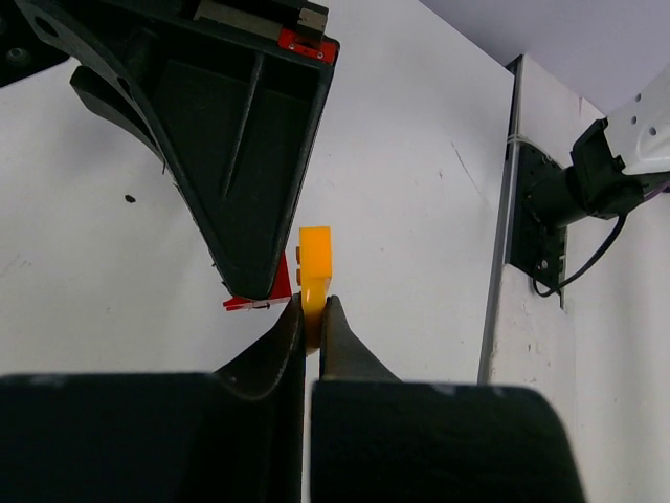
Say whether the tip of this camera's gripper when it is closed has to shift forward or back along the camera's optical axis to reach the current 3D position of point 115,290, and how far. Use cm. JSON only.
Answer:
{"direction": "forward", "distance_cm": 13.2}

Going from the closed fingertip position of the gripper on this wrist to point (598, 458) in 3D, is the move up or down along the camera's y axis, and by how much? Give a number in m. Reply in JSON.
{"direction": "down", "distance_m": 0.208}

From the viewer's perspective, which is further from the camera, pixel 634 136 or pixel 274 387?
pixel 634 136

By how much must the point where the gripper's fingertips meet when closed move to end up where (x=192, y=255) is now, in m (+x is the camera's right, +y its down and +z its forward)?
(-0.103, -0.017, 0.164)

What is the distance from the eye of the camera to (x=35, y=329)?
0.832 feet

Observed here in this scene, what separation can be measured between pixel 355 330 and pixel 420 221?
0.146 metres

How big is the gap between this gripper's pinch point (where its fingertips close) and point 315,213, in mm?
235

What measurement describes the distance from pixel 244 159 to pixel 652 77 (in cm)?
75.5

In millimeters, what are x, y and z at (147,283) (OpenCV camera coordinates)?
(-133, 21, 292)

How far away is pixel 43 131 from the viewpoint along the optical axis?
29.4 cm

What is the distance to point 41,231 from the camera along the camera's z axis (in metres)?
0.273

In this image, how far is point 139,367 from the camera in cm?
27.3

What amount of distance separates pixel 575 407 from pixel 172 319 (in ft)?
1.433

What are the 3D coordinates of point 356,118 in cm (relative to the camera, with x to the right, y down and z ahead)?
(2.5, -14.5, 44.1)

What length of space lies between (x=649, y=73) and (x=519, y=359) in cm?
52.4

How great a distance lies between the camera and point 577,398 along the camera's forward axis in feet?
1.508

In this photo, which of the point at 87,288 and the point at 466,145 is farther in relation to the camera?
the point at 466,145

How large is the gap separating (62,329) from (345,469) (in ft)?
0.955

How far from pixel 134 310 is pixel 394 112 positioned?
34.6cm

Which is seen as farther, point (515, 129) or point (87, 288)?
point (515, 129)

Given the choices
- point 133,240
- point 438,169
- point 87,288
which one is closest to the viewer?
point 87,288

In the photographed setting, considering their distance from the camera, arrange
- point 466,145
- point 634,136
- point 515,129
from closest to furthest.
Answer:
1. point 634,136
2. point 466,145
3. point 515,129

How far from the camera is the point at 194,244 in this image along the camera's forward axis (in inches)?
12.47

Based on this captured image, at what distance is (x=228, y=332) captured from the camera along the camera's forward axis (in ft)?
1.006

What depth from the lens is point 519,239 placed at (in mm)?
479

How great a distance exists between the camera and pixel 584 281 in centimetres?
54.1

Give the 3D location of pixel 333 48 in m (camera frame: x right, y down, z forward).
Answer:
(0.000, -0.069, 0.138)
